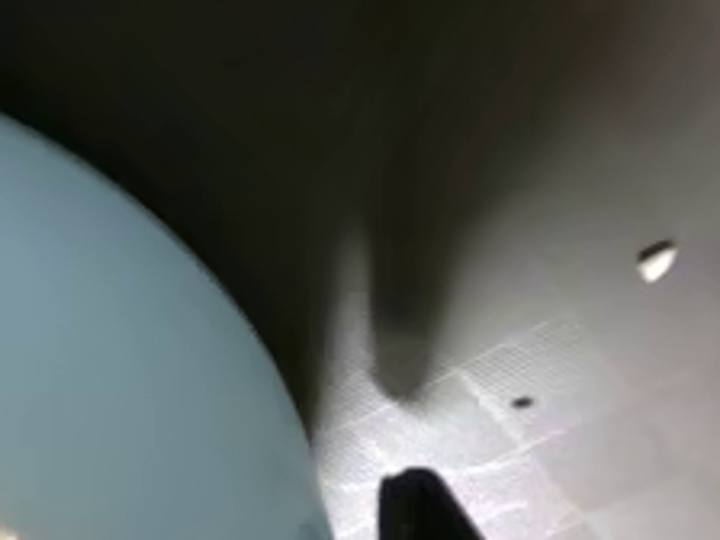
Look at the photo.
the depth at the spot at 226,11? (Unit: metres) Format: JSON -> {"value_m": 0.081}
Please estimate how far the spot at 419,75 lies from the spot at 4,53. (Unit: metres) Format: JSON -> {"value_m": 0.034}
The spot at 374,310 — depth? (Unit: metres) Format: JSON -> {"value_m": 0.098}
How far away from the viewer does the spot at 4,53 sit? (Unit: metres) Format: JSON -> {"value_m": 0.083}
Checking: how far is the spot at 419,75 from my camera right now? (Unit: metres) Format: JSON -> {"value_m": 0.084}
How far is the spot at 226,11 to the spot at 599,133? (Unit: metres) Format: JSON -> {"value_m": 0.032}
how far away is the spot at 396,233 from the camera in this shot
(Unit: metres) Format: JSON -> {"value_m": 0.093}
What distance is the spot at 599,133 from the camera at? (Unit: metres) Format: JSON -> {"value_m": 0.087}
